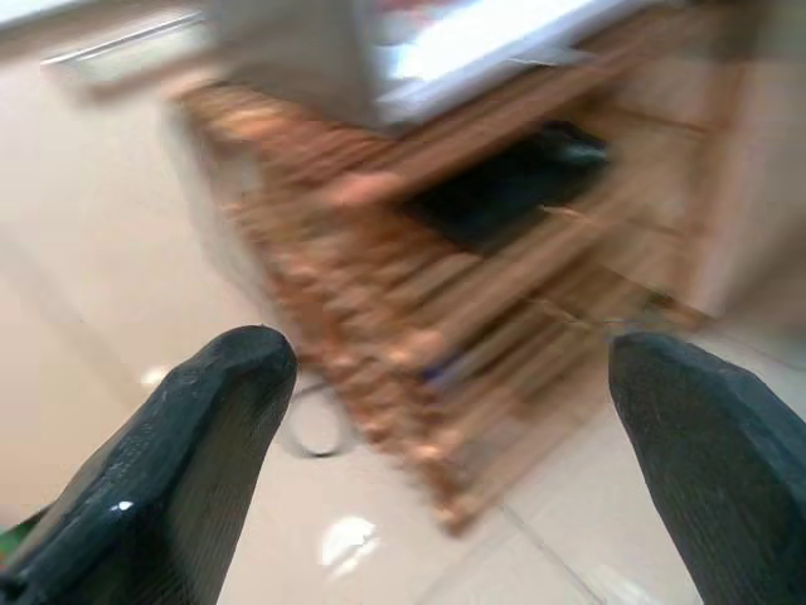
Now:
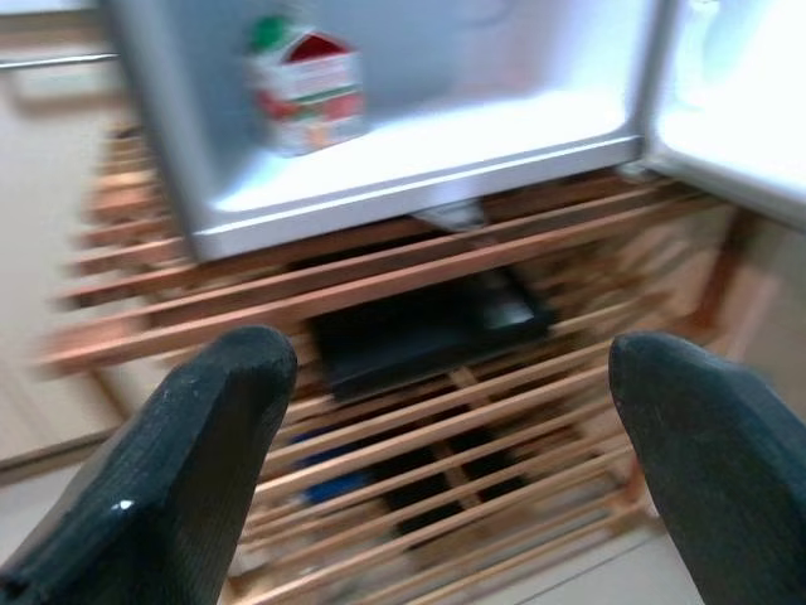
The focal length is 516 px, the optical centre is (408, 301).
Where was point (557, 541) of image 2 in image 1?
hidden
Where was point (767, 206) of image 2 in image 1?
out of view
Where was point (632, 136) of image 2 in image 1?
out of view
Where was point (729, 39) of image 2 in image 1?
out of view
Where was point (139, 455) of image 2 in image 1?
on the gripper
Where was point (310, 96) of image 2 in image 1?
out of view
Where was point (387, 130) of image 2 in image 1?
[471, 20]
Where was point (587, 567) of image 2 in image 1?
hidden
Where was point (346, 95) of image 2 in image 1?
out of view
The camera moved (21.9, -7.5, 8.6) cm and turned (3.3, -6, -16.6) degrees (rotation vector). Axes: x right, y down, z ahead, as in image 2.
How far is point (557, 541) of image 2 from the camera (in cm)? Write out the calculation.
In image 1: hidden, so can't triangulate
Estimated depth ~ 80.7 cm
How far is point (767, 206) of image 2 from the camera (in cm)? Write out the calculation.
In image 1: out of view, so can't triangulate
Estimated depth ~ 32.8 cm
